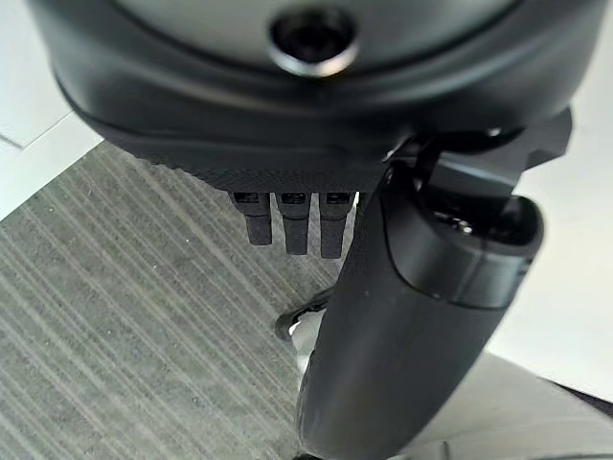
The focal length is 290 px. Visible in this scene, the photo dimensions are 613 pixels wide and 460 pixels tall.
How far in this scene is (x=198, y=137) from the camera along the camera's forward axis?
56 mm

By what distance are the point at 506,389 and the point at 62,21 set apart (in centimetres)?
13.8

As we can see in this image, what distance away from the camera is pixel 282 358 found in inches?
22.30

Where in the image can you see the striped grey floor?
(124, 315)

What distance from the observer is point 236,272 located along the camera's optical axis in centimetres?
55.9

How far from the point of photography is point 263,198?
133mm

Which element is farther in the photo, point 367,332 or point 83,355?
point 83,355

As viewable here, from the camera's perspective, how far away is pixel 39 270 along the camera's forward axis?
20.10 inches

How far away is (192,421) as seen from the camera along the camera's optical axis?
538mm

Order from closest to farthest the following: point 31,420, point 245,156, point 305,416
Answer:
point 245,156 → point 305,416 → point 31,420

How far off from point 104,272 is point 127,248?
2.26 inches

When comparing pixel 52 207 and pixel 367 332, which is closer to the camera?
pixel 367 332

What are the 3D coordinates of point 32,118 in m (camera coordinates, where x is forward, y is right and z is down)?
(0.401, -0.406, -0.174)

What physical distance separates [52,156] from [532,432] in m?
0.674

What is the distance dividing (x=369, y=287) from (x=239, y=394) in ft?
1.917

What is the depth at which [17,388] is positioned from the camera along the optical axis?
499 millimetres

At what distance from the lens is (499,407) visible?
3.57 inches

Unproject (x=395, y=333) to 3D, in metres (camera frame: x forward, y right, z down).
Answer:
(0.064, 0.016, 0.020)
